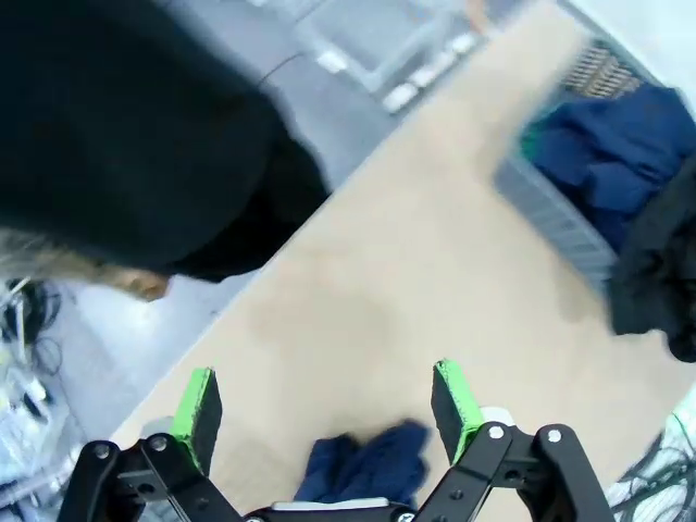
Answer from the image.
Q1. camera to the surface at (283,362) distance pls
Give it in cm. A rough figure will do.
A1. about 48 centimeters

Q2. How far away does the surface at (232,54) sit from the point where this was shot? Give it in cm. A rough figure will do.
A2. about 148 centimeters

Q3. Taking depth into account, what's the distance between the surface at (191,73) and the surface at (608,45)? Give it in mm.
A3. about 468 millimeters

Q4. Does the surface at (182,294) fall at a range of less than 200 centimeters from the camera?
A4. yes

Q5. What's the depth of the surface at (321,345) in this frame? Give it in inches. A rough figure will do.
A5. about 19 inches

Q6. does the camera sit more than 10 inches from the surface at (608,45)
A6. yes

